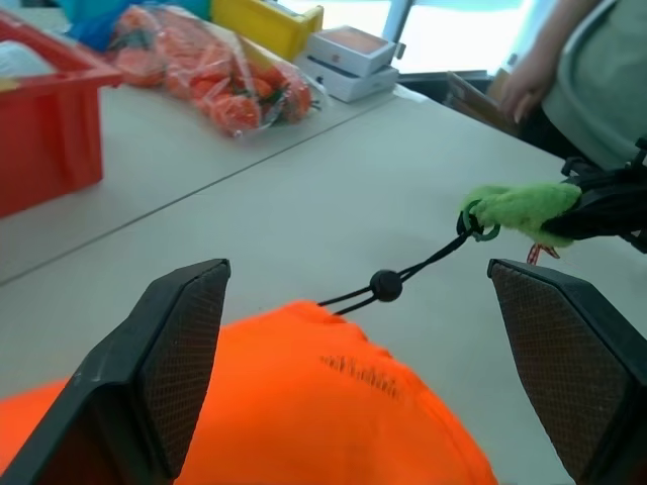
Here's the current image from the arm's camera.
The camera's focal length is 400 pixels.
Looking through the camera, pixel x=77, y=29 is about 15.7in away.
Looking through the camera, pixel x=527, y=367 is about 3.4in away.
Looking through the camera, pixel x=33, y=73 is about 9.4in away.
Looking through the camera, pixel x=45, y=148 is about 9.4in away.
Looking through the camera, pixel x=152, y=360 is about 2.4in away.
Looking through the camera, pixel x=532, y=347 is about 3.3in away.
